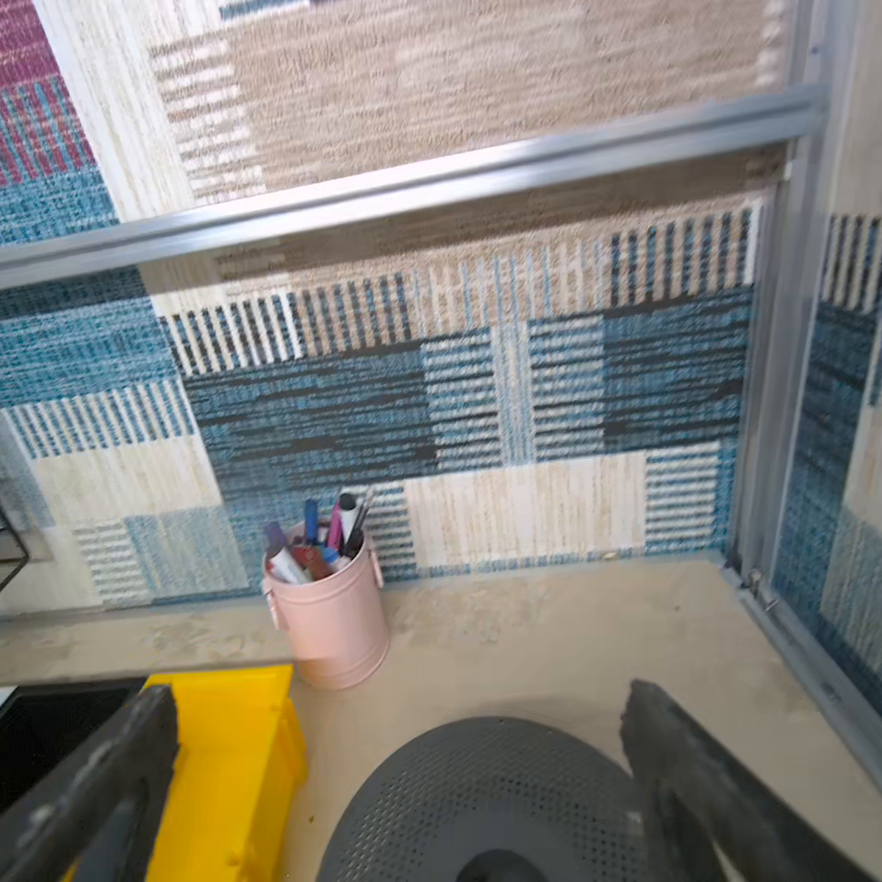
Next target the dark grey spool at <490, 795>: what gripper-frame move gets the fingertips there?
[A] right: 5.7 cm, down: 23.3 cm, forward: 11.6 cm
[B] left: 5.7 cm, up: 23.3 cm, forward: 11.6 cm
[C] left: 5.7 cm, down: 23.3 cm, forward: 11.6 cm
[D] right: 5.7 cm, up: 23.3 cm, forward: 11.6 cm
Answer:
[A] right: 5.7 cm, down: 23.3 cm, forward: 11.6 cm
